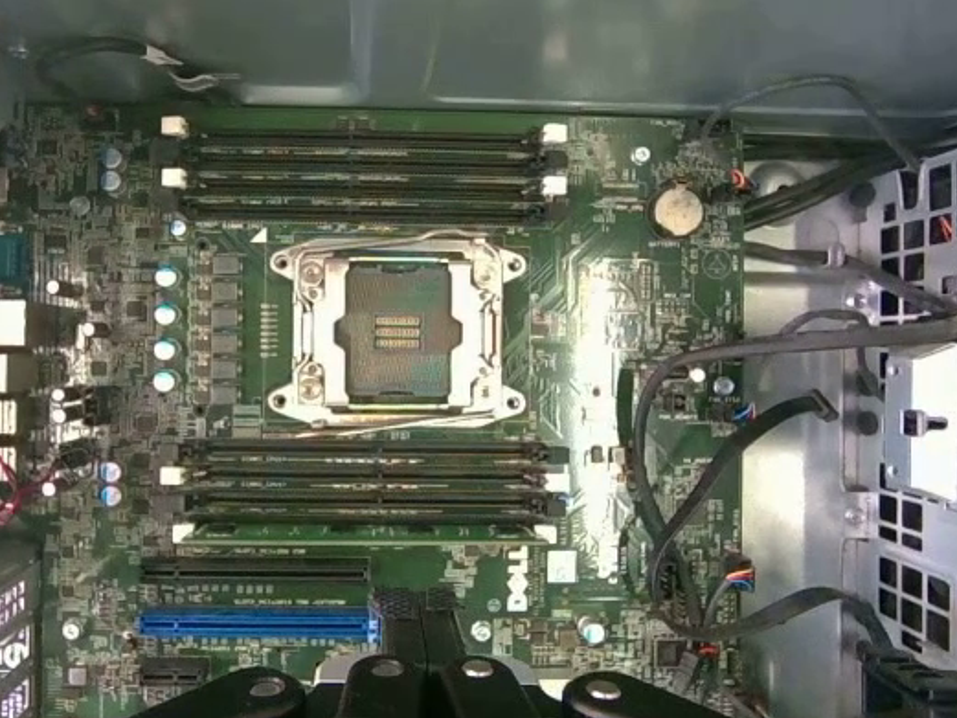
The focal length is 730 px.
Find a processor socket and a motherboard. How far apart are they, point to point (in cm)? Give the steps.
Processor socket: at (395, 318), depth ~ 29.4 cm
Motherboard: at (311, 360), depth ~ 29.2 cm
Gap in the image plane ~ 3.8 cm
Depth gap = 29.4 - 29.2 = 0.2 cm
Straight-line distance = sqrt(gap in the image plane**2 + depth gap**2) = sqrt(3.8**2 + 0.2**2) = 3.8 cm
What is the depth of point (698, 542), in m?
0.298
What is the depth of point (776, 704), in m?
0.313
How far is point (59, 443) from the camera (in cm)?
28.9
